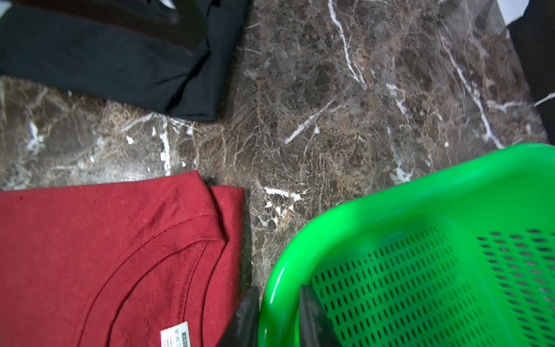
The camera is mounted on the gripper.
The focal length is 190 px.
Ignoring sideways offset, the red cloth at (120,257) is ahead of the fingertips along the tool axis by 48 mm.
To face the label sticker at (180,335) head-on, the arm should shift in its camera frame down.
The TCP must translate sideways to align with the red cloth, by 123 mm to the left.
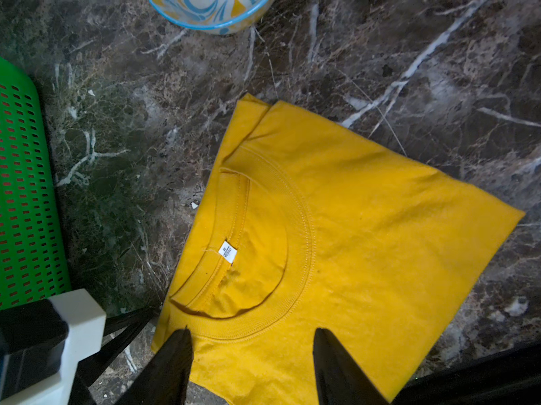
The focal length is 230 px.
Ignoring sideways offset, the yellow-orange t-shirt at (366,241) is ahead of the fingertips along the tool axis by 94 mm.
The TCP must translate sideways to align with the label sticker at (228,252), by 20 mm to the left.
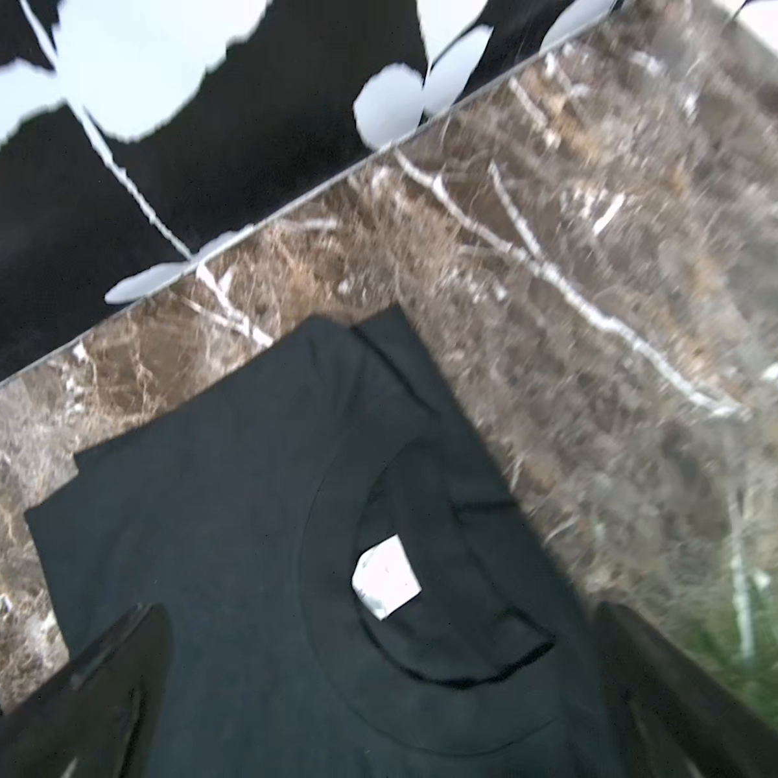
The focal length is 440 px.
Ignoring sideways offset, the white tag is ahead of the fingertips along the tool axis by 95 mm.
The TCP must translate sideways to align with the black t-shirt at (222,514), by 82 mm to the left.
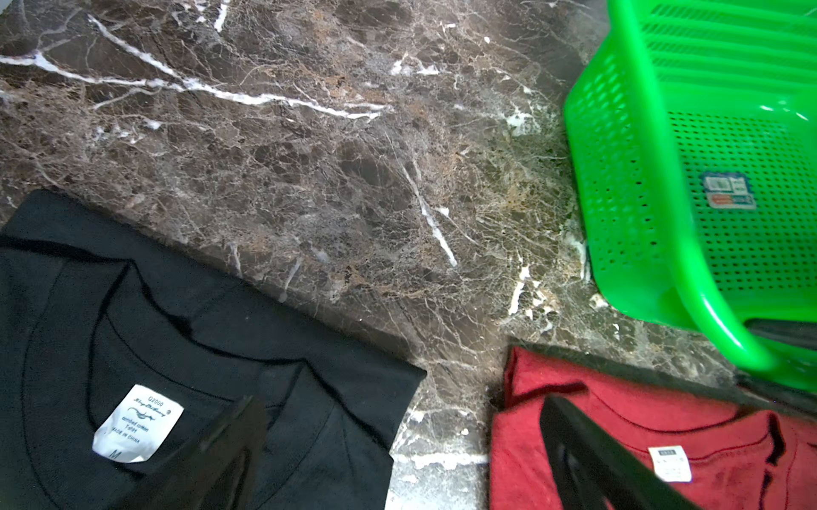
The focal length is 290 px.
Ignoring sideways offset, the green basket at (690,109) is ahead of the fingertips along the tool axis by 239 mm.
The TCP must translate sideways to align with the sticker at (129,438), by 145 mm to the left.
